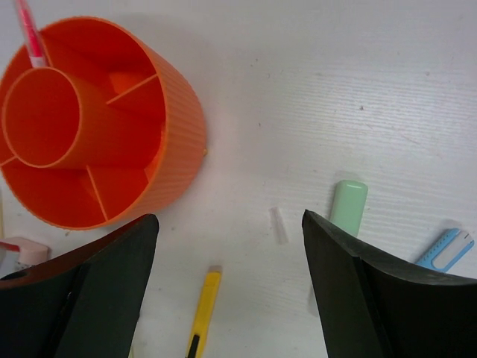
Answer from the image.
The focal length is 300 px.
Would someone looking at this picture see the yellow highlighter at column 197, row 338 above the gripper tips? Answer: no
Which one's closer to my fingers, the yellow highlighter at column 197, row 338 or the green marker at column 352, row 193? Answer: green marker
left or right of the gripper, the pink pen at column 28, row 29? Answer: left
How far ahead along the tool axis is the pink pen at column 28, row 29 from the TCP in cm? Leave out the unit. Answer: 13.0
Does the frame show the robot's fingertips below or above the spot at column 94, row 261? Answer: above
